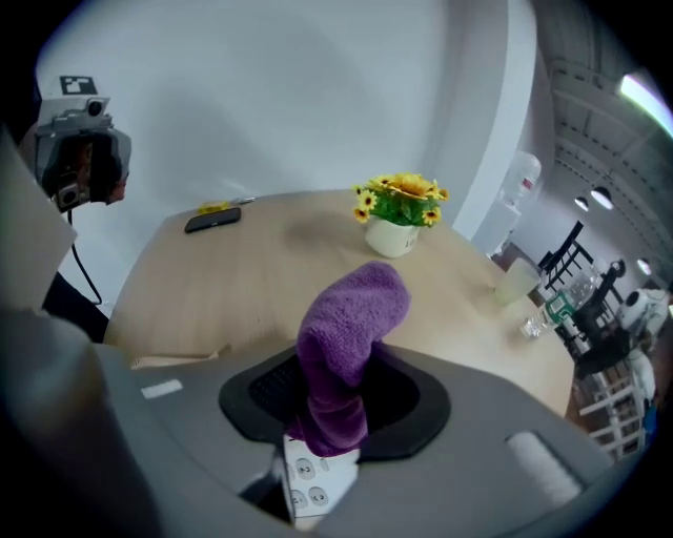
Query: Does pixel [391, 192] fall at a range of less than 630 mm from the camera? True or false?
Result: True.
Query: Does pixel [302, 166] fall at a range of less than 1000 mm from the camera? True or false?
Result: True.
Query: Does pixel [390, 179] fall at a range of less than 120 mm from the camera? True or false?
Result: False.
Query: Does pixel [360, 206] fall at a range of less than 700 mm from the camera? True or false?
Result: True.
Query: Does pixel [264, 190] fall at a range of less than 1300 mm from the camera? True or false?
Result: True.
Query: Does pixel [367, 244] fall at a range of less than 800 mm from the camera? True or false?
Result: True.
